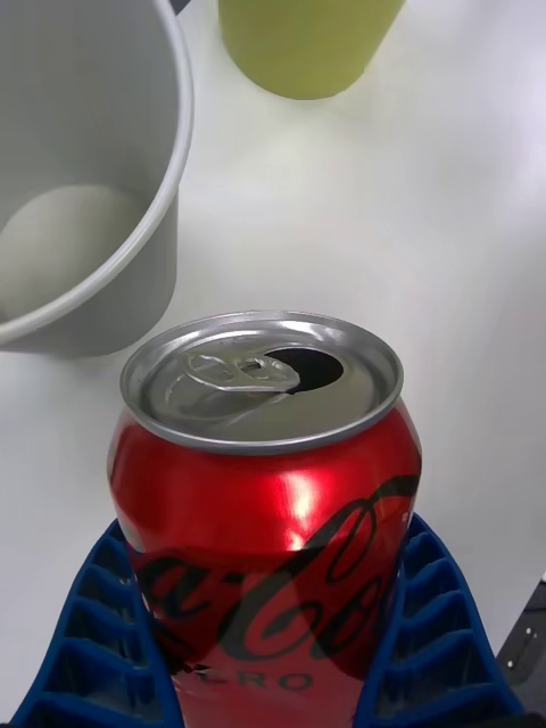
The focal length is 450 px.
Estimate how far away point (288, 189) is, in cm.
42.9
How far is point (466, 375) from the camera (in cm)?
43.3
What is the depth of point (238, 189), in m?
0.422
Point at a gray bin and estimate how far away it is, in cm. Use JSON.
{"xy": [80, 182], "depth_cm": 39.2}
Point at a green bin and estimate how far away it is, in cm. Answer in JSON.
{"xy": [305, 40], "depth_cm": 36.2}
